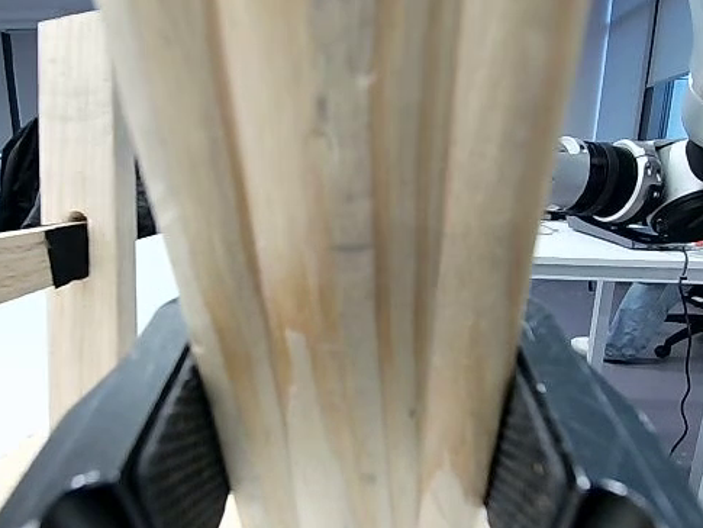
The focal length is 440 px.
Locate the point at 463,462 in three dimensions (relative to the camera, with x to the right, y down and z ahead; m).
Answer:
(0.018, 0.031, 0.069)

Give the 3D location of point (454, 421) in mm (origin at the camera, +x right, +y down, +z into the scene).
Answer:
(15, 23, 65)

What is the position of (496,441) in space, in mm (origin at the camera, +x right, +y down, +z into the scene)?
(22, 27, 67)

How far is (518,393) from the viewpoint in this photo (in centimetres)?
6.6

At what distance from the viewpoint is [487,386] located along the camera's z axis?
66mm

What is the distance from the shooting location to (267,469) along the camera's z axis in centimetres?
7.6

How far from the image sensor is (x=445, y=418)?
2.56 inches

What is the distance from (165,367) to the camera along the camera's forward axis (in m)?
0.07

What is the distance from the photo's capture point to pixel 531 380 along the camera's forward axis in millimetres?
66

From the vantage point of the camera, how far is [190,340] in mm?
66

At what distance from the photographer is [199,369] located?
0.07 m

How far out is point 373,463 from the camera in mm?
69
